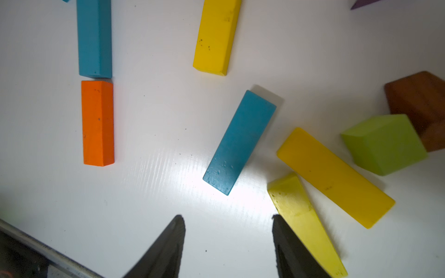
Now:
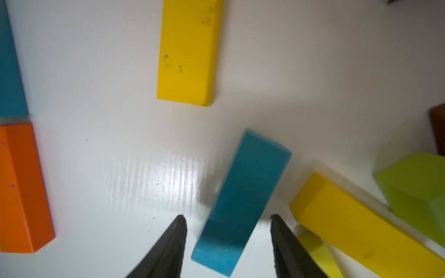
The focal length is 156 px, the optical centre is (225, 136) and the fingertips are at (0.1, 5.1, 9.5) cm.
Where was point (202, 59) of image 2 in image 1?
[223, 43]
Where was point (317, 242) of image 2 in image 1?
[291, 173]
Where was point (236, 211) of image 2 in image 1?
[235, 146]
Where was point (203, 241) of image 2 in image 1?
[212, 166]
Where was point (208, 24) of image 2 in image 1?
[228, 21]
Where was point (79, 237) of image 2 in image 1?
[129, 163]
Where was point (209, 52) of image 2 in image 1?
[227, 39]
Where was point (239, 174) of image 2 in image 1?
[240, 120]
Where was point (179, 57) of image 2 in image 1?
[209, 40]
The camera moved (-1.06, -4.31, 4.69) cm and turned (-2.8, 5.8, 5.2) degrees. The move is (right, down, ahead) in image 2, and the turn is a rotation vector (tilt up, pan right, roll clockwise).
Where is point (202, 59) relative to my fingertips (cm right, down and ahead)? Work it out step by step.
Match in image 1: (223, 43)
Lens distortion: small, but non-square pixels can throw off triangulation
Depth ≈ 8.7 cm
Right of the camera ≈ -1.3 cm
Down from the camera ≈ -4.0 cm
Offset = (right, down, depth) - fingertips = (-1.3, -4.0, 8.7) - (0.1, 5.1, 9.5) = (-1.4, -9.1, -0.8) cm
Between the fingers? no
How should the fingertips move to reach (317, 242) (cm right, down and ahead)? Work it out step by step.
Match in image 1: (291, 173)
Lens distortion: small
Without the rotation = (291, 173) rotated by (2.8, -5.8, -5.2) degrees = (275, 159)
Parallax in y = 159 - 242 = -83 px
Pixels from centre = 159 - 136 = 23 px
Depth = (focal length · move down - pixels from centre · move ahead) / parallax = (156 · (-4.31) - 23 · 4.69) / (-83) = (-672.36 - 107.87) / (-83) = -780.23 / (-83) = 9.4 cm
Right of the camera ≈ 5.6 cm
Down from the camera ≈ 6.0 cm
Offset = (right, down, depth) - fingertips = (5.6, 6.0, 9.4) - (0.1, 5.1, 9.5) = (5.5, 0.9, -0.1) cm
Between the fingers? no
